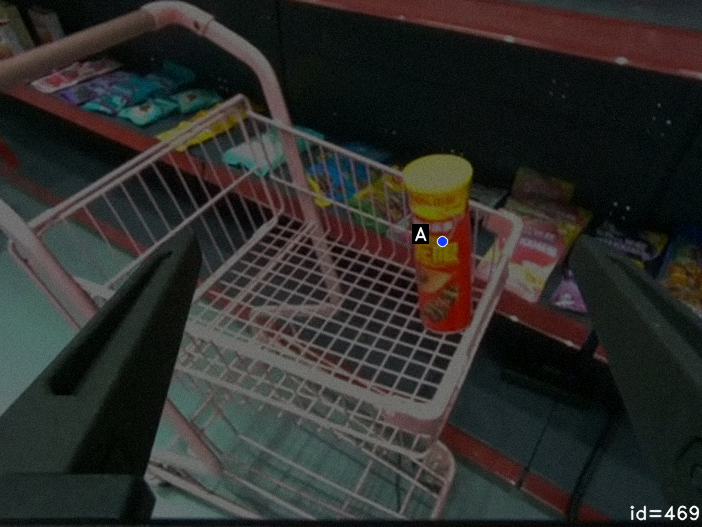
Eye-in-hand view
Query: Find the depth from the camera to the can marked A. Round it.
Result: 19 inches
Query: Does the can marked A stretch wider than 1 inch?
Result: yes
